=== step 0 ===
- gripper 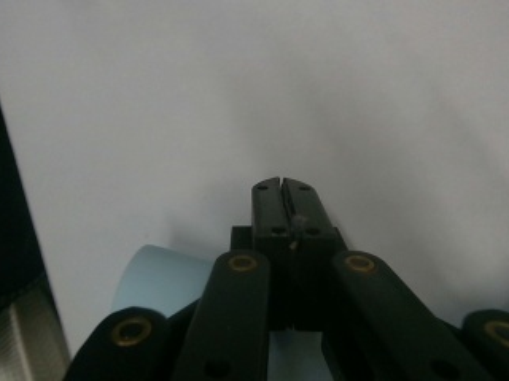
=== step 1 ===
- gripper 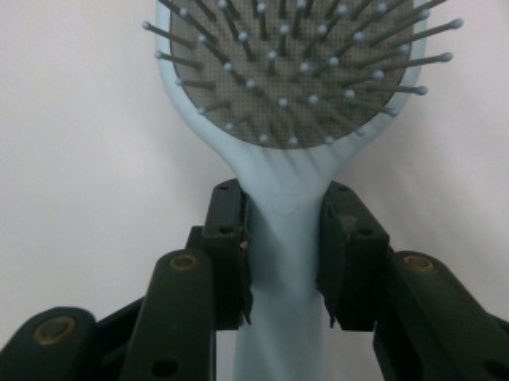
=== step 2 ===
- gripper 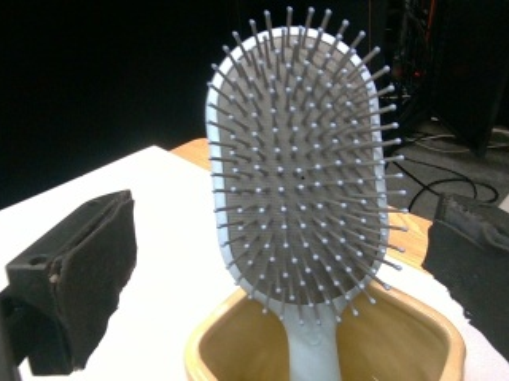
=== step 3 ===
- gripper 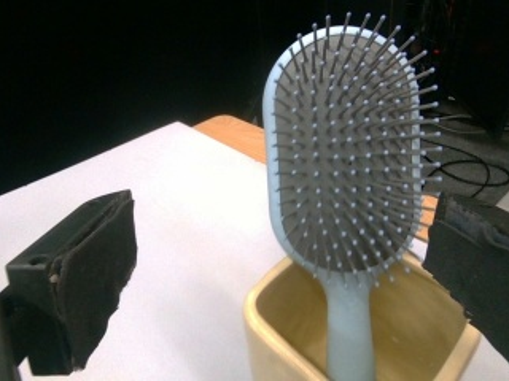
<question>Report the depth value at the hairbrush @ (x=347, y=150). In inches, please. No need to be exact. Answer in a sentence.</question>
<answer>I'd estimate 6 inches.</answer>
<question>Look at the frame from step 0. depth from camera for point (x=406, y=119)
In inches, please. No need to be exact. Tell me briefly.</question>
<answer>About 5 inches from the camera.</answer>
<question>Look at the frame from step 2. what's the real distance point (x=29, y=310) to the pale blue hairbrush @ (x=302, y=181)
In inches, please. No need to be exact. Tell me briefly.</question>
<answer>About 4 inches, straight-line.</answer>
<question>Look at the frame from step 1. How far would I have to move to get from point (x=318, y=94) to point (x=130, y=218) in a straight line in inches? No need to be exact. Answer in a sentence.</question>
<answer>My estimate is 3 inches.</answer>
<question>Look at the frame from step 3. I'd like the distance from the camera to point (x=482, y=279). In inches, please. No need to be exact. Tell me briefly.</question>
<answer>Looks like 3 inches.</answer>
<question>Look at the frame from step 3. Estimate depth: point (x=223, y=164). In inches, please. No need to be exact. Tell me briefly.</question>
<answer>Looks like 18 inches.</answer>
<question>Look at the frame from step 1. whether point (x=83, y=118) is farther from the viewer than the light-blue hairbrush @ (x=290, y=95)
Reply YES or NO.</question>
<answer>YES</answer>
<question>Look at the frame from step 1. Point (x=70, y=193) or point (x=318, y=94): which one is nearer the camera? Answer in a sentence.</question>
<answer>Point (x=318, y=94) sits closer.</answer>
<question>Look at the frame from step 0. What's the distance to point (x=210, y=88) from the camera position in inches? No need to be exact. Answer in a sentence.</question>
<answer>The camera is 5 inches from point (x=210, y=88).</answer>
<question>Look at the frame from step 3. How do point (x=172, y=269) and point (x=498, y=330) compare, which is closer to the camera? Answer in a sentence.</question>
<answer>Point (x=498, y=330) is closer to the camera.</answer>
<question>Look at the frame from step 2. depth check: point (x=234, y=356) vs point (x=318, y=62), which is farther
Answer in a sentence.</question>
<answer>It's point (x=234, y=356).</answer>
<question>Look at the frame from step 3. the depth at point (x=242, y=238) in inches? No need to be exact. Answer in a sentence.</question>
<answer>Point (x=242, y=238) sits about 14 inches away.</answer>
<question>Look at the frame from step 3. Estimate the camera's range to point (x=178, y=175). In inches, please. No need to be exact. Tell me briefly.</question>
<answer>Looks like 18 inches.</answer>
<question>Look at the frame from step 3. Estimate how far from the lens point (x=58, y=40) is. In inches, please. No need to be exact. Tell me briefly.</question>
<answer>Roughly 27 inches from the viewpoint.</answer>
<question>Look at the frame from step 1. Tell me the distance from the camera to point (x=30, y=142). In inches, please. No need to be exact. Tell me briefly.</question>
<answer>Approximately 5 inches.</answer>
